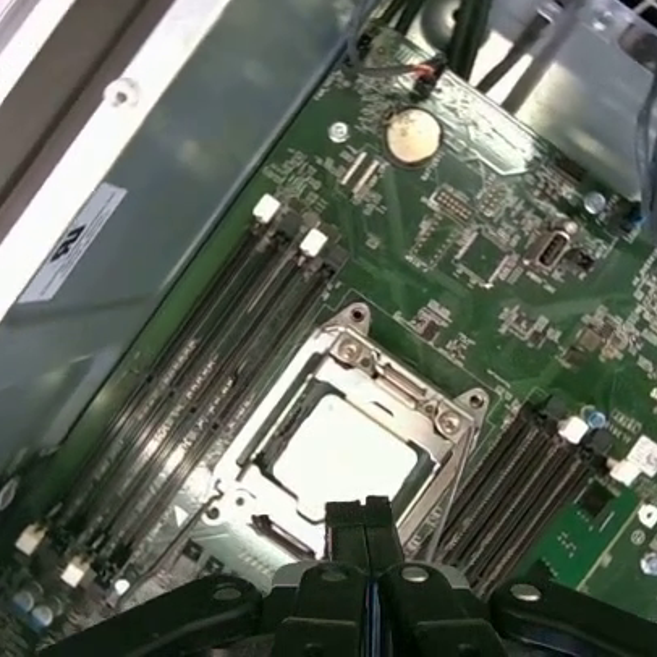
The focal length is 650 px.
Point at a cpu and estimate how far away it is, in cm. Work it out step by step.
Pixel: (343, 450)
Opposite edges: (311, 517), (373, 422)
Apparent span = sqrt((373 - 311)**2 + (517 - 422)**2) = 113 px
Actual span ~ 4.2 cm
Depth = focal length * actual span / apparent span = 650 * 4.2 / 113 = 24.2 cm
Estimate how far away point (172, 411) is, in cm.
24.4
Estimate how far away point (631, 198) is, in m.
0.257
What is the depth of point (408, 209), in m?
0.244
